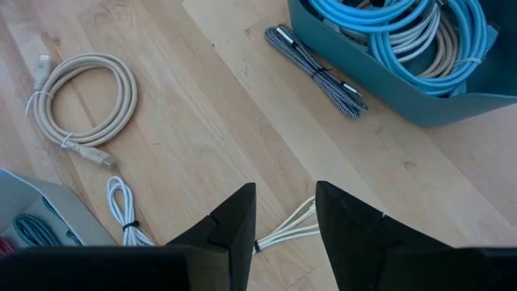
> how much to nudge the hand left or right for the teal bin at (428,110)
156 mm right
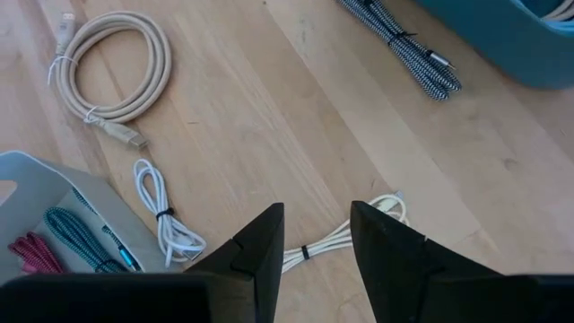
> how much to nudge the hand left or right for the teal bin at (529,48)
163 mm right
